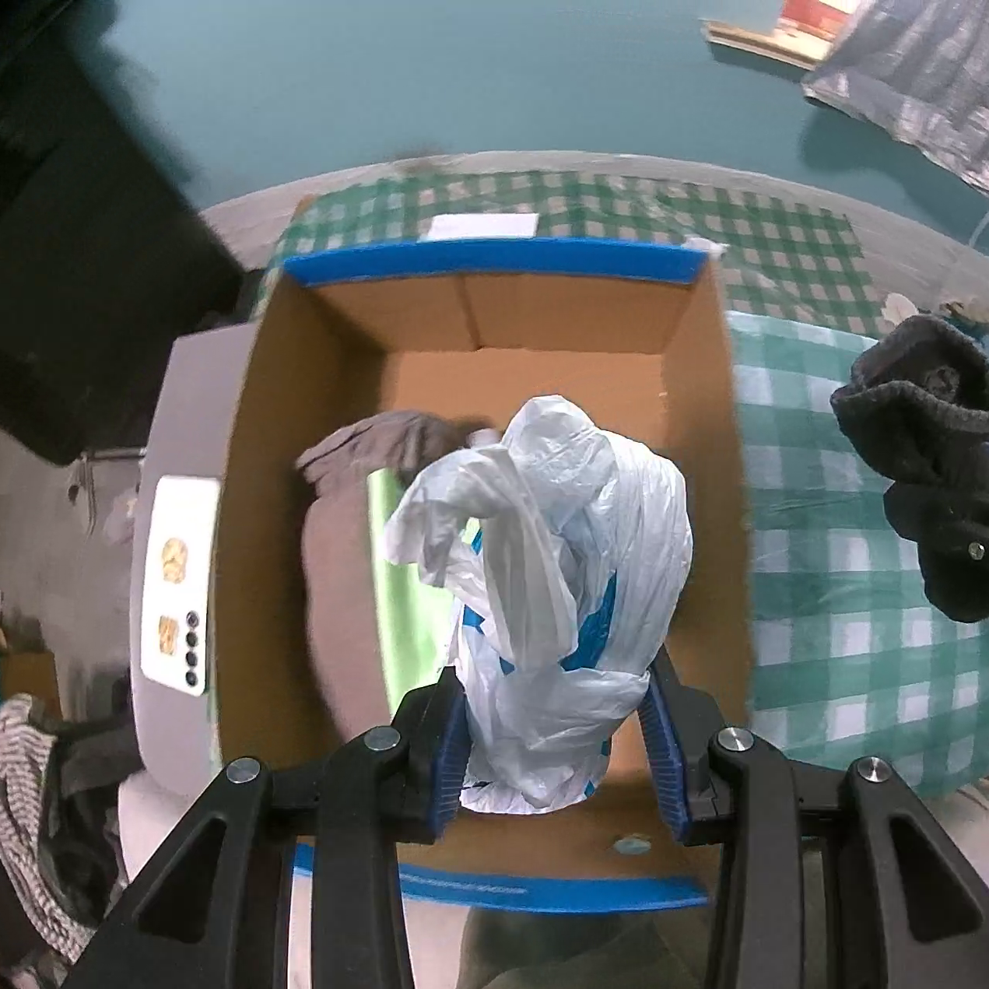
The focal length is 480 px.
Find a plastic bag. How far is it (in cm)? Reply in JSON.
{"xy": [568, 584], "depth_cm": 8.7}
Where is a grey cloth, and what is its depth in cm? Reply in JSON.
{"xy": [400, 440], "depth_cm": 22.8}
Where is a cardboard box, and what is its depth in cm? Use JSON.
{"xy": [469, 328], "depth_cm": 27.4}
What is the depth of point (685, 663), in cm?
23.7
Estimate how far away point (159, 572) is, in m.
0.269
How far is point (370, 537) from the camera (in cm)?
21.8
